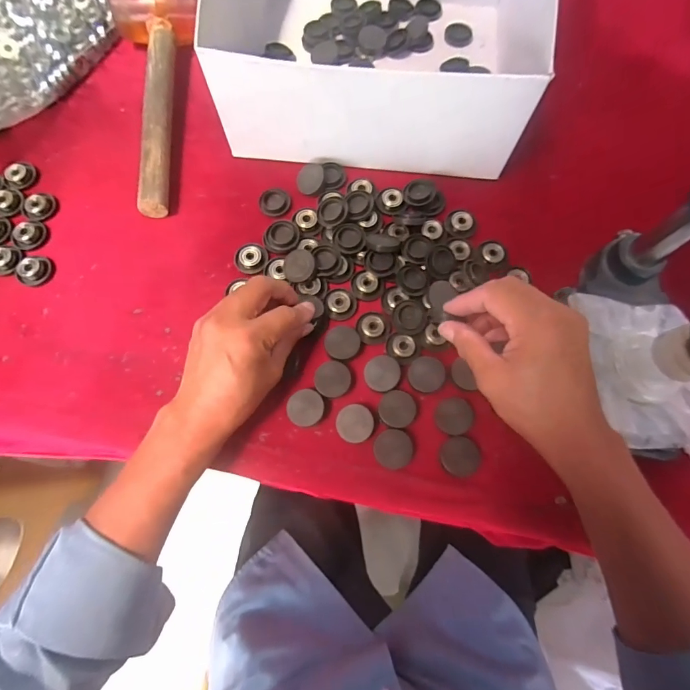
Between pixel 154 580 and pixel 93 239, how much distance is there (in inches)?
13.24

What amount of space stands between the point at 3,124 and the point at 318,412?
1.592 ft

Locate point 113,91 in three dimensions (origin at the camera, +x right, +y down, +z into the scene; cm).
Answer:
(-27.1, -29.5, 46.1)

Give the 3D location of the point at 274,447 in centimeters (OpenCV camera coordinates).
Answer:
(-6.3, 9.2, 35.3)

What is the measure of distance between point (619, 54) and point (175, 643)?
1.124m

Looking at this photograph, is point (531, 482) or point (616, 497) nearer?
point (616, 497)

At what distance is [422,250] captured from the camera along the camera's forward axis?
393 mm

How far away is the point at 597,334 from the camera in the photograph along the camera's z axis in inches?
13.35

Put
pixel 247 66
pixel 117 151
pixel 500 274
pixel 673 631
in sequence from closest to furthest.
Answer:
1. pixel 673 631
2. pixel 247 66
3. pixel 500 274
4. pixel 117 151

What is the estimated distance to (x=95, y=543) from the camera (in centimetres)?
26.9

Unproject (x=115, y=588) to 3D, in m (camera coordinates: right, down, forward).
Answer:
(-0.159, 0.168, 0.273)

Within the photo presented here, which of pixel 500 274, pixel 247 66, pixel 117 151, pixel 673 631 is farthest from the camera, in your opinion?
pixel 117 151

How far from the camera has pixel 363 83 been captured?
336 mm

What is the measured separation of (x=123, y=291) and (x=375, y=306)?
254 mm

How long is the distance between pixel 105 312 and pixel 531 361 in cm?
38.4

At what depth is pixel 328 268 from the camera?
386 mm

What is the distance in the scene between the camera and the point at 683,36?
19.53 inches

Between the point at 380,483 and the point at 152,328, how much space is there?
0.856 ft

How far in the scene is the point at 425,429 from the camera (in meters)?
0.356

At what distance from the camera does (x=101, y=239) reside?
417 millimetres

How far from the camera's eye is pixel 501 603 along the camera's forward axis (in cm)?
43.9

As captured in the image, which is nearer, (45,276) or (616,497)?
(616,497)

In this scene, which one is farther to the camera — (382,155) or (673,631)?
(382,155)
